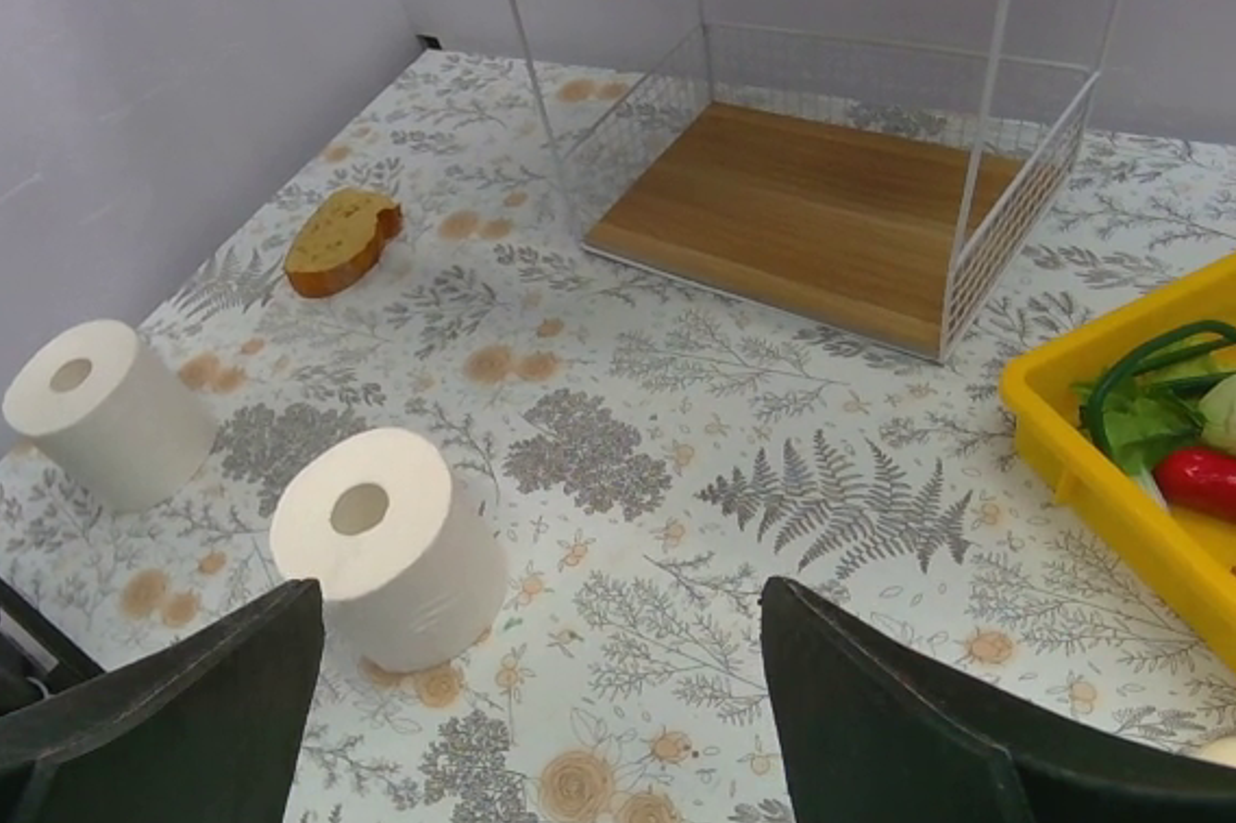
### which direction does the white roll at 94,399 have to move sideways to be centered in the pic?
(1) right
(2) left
1

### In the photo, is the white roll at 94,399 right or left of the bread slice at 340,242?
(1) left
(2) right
1

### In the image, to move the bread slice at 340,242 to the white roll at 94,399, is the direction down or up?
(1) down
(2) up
1

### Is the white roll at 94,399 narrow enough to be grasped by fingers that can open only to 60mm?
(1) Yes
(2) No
2

